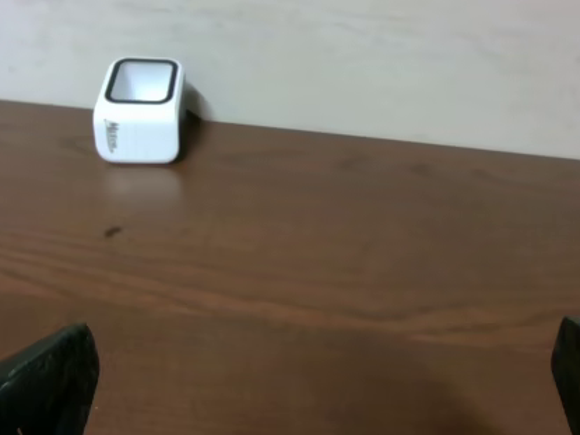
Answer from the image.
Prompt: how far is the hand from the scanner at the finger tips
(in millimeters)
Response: 436

